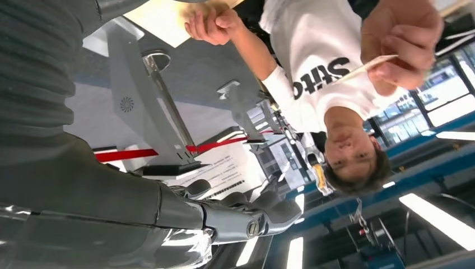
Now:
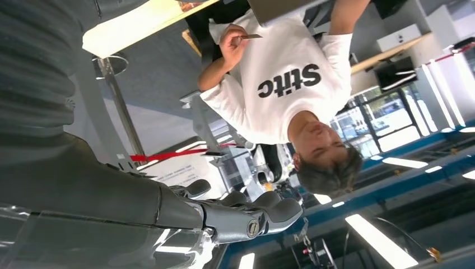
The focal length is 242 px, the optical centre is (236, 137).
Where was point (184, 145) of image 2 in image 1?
[222, 136]
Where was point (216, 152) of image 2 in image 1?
[257, 139]
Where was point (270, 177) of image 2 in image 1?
[321, 158]
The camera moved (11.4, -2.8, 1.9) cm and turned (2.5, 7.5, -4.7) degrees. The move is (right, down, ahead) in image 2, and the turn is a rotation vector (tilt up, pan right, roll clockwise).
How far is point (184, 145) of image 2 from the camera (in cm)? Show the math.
Same point in image 1: (222, 136)
Lens distortion: small
Corrected for the turn = (222, 136) rotated by (-2.5, -7.5, 4.7) degrees = (189, 144)
Shift in x = 189 - 184 = 5 px, too small to triangulate
Estimated depth: about 565.1 cm
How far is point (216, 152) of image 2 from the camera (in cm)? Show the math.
Same point in image 1: (257, 139)
Lens distortion: small
Corrected for the turn = (257, 139) rotated by (-2.5, -7.5, 4.7) degrees = (225, 150)
Shift in x = 225 - 216 = 9 px, too small to triangulate
Estimated depth: about 327.1 cm
